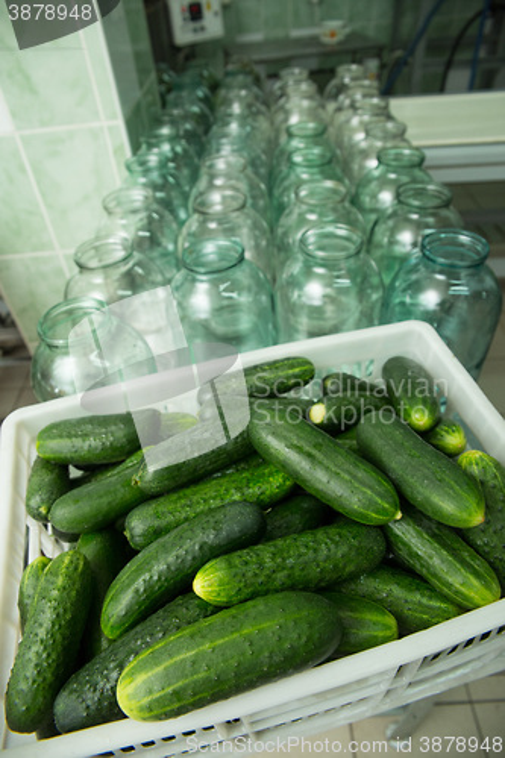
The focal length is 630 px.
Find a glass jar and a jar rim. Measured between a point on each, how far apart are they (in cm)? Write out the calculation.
Glass jar: pixel (449, 293), depth ≈ 76.5 cm
Jar rim: pixel (455, 247), depth ≈ 75.5 cm
Difference in the image plane ≈ 5.3 cm
Depth difference = 76.5 - 75.5 = 1.0 cm
Distance = √(difference in the image plane² + depth difference²) = √(5.3² + 1.0²) = 5.4 cm
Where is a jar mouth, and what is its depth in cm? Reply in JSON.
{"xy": [72, 319], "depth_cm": 73.9}
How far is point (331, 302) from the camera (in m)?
0.813
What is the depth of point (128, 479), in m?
0.626
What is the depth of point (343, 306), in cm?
81.7
